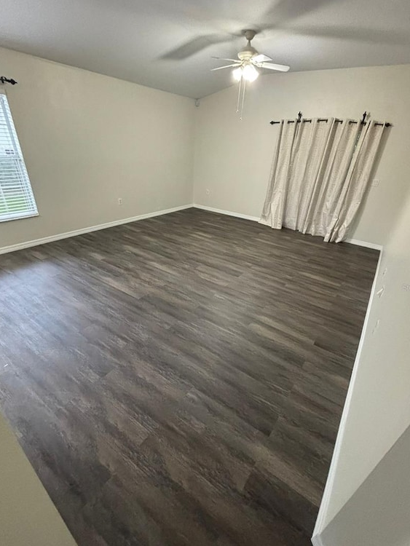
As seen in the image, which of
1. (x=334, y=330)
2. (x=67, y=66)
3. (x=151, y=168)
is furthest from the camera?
(x=151, y=168)

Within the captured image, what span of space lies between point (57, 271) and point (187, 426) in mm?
2426

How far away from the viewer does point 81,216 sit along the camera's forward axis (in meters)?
4.11

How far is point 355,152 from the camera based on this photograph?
13.0 feet

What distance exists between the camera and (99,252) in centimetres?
355

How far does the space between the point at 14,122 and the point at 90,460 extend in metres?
3.63

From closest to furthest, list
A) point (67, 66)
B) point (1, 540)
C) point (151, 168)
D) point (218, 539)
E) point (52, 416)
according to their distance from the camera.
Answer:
point (1, 540) < point (218, 539) < point (52, 416) < point (67, 66) < point (151, 168)

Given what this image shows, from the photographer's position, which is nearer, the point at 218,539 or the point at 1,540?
the point at 1,540

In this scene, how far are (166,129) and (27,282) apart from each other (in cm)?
374

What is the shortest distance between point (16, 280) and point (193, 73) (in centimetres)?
375

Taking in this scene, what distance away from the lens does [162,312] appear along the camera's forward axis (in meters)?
2.40

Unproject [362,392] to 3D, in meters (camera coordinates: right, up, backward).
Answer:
(0.84, -0.65, -1.34)

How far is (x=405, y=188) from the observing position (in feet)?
12.4

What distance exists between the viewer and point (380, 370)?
1.13 meters

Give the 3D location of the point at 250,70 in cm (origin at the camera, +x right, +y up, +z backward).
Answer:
(47, 211, -284)

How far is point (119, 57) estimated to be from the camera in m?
3.26

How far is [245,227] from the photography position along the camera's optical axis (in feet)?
16.3

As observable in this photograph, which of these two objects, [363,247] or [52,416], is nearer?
[52,416]

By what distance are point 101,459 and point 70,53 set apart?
3983mm

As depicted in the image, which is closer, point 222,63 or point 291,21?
point 291,21

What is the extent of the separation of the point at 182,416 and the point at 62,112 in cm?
393

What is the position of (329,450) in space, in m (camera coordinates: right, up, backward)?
(0.67, -0.97, -1.34)

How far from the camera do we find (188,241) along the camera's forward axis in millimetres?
4151
